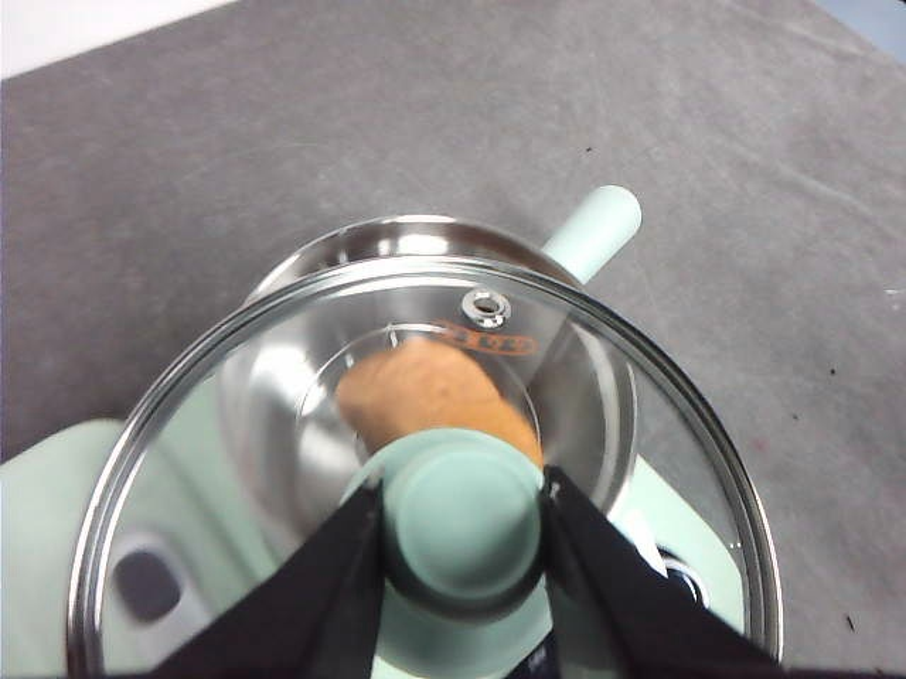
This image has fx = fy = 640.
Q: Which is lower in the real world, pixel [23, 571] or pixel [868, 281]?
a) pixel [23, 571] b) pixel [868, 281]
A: b
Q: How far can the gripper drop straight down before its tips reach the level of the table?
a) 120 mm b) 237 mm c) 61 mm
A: b
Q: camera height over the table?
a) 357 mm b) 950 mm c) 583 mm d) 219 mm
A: a
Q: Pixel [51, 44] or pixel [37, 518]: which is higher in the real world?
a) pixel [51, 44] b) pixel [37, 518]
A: b
